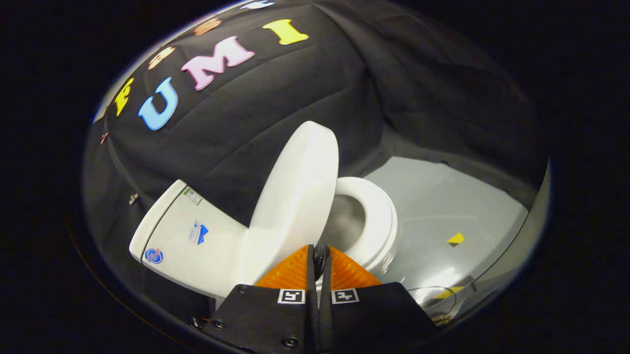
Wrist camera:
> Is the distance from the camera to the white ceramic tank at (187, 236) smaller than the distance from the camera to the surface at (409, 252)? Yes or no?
Yes
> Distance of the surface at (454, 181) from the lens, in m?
Approx. 0.476 m
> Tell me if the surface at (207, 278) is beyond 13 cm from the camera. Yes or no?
Yes
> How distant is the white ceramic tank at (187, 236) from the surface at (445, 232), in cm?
Approx. 71.8 cm
